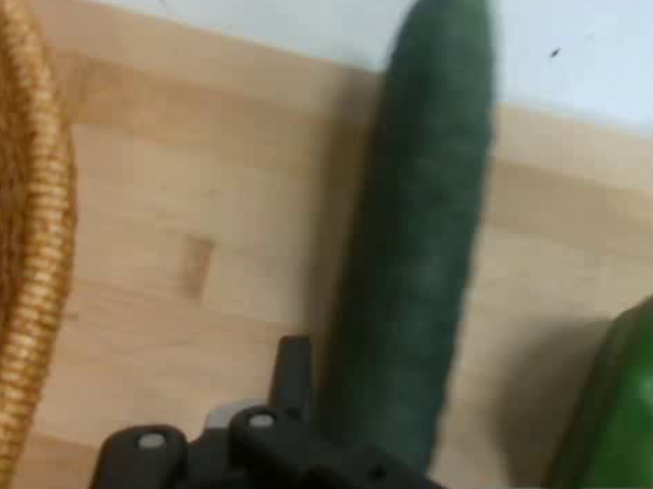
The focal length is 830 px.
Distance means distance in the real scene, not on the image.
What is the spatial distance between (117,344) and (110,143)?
0.215 ft

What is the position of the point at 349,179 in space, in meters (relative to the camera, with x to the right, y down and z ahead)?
(0.008, -0.022, 0.276)

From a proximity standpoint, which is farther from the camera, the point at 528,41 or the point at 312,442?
the point at 528,41

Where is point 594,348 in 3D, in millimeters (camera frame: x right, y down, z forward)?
(84, 33, 262)

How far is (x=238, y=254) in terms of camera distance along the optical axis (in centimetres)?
26.9

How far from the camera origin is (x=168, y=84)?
0.918 ft

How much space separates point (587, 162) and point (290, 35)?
111 millimetres

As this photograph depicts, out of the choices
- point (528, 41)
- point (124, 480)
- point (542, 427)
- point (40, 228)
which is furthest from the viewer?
point (528, 41)

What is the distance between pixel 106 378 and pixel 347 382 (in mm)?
76

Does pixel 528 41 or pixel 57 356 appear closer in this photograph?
pixel 57 356

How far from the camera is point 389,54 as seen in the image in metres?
0.289

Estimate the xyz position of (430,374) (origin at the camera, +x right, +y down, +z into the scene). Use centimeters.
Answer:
(3.0, 3.7, 23.7)

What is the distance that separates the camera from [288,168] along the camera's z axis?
0.904 ft

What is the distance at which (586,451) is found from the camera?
0.228 meters

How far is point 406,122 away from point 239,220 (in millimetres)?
63

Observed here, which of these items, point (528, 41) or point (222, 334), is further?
point (528, 41)

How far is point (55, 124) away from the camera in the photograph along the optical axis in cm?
21.2

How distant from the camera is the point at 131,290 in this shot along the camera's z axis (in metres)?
0.265

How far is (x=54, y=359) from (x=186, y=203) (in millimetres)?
62

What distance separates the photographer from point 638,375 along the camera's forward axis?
220mm

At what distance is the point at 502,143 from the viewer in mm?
273

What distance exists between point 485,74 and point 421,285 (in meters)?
0.075

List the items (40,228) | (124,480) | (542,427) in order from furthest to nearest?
(542,427), (40,228), (124,480)
